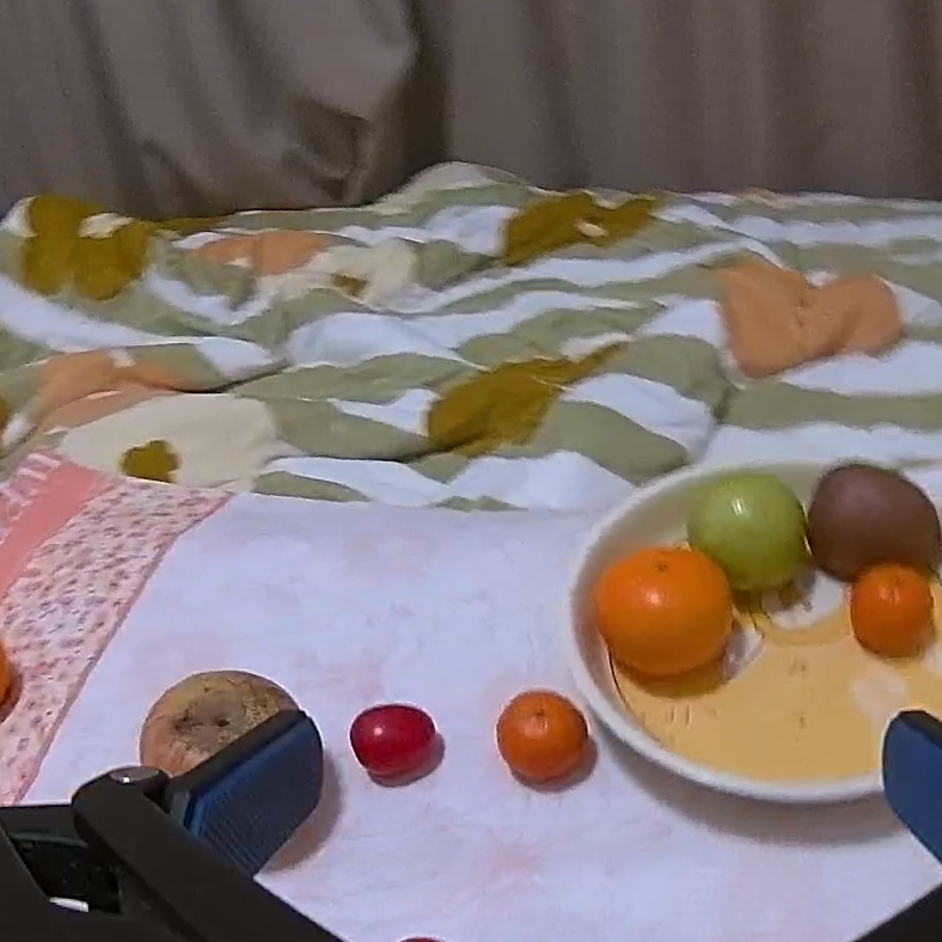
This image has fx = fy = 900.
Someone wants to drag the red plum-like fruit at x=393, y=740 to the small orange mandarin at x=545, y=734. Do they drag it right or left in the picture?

right

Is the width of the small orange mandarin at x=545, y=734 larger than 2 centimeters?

yep

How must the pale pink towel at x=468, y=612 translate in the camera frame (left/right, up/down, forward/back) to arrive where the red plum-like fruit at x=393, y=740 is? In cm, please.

2.0 left, 4.4 down and 7.9 back

